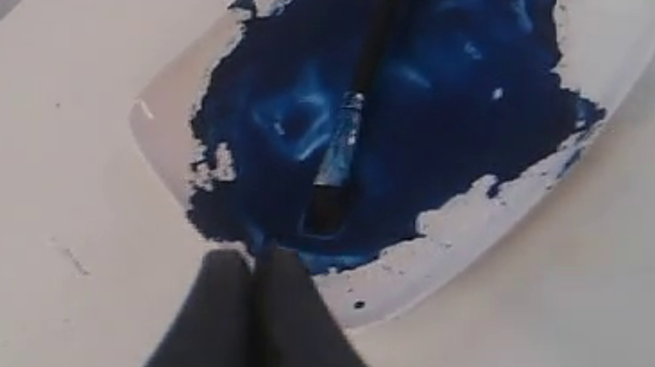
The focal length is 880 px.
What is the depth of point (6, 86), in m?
0.607
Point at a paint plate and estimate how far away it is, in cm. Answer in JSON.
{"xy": [534, 20], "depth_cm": 43.1}
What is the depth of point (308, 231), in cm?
41.8
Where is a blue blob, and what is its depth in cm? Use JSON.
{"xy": [469, 102], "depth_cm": 42.2}
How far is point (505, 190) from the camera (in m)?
0.384
